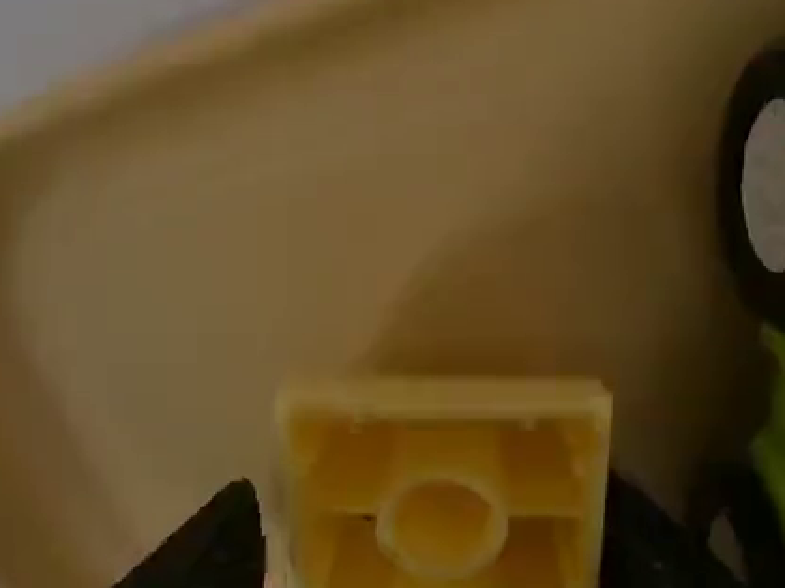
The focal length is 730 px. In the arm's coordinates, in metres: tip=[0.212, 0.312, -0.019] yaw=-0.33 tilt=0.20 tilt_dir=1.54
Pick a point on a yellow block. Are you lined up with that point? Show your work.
Yellow block: at (444, 527)
Where the gripper would land: (426, 515)
Gap right in the picture: about 0.002 m
Gap up in the picture: about 0.009 m
Picture right, in the arm's axes = (cos(yaw), sin(yaw)) = (cos(-0.33), sin(-0.33)) = (0.946, -0.324)
Picture up, in the arm's axes = (-sin(yaw), cos(yaw)) = (0.324, 0.946)
Move = gap right * picture right + gap up * picture up = 0.002 * (0.946, -0.324) + 0.009 * (0.324, 0.946) = (0.005, 0.008) m
New position = tip + move = (0.212, 0.312) + (0.005, 0.008) = (0.217, 0.320) m
Distance to move = sqrt(0.005^2 + 0.008^2) = 0.009 m
Lined up (within 0.02 m)? 0.009 < 0.02, so yes
